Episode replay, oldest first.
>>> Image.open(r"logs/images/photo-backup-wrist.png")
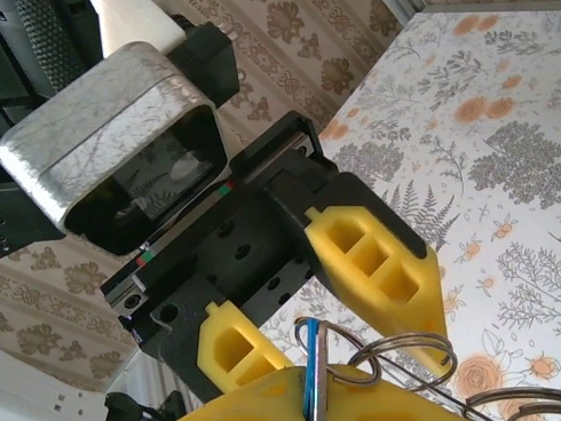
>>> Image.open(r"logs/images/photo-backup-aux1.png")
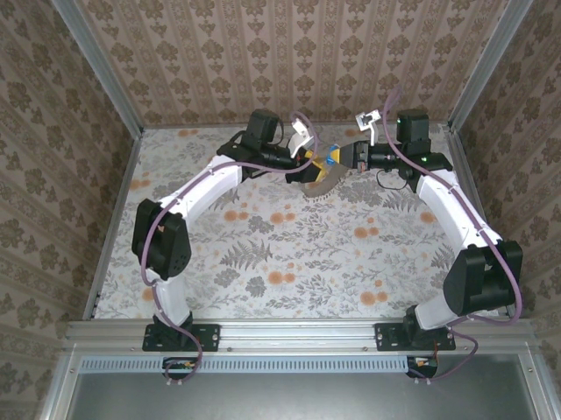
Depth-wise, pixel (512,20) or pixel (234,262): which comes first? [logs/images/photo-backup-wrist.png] Pixel (234,262).
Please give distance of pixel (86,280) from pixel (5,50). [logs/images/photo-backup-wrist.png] Around 70.4 centimetres.
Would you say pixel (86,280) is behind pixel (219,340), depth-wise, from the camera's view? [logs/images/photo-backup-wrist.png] Yes.
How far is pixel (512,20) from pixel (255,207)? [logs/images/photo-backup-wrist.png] Around 57.5 centimetres.
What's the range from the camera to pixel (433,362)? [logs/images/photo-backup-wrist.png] Around 13.1 centimetres.
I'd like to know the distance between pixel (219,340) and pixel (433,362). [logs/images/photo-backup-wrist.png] Around 6.5 centimetres.
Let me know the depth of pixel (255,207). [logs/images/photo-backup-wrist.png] Around 15.7 centimetres.
